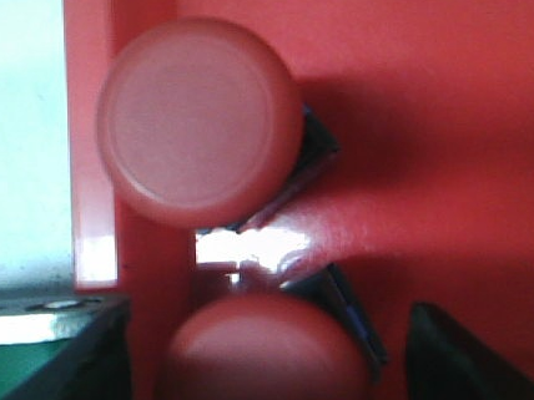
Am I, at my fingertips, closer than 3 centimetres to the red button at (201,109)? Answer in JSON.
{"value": false}

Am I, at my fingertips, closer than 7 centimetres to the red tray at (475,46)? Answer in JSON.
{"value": false}

